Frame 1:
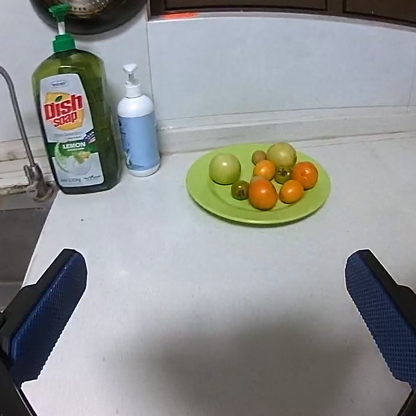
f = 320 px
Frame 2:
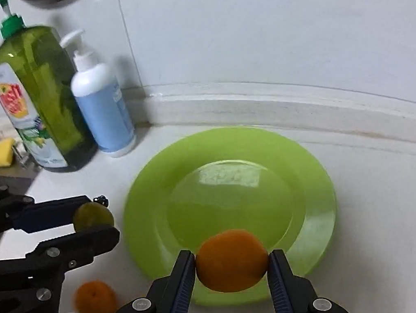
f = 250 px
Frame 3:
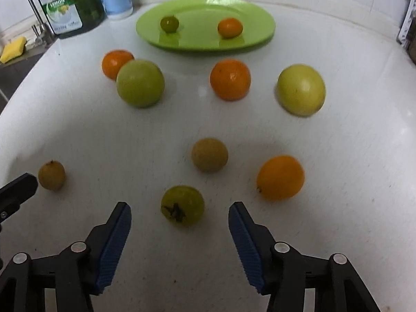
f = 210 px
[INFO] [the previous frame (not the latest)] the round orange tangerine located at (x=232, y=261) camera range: 0.109 metres
